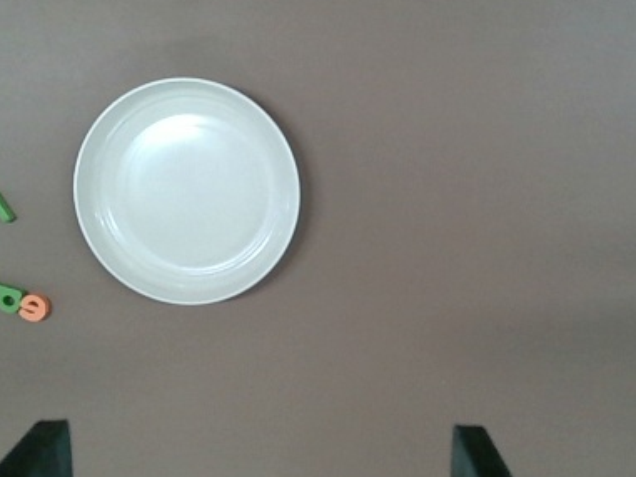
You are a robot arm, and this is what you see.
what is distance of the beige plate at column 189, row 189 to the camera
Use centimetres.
57.9 centimetres

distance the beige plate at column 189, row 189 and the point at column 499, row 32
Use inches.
11.9 inches

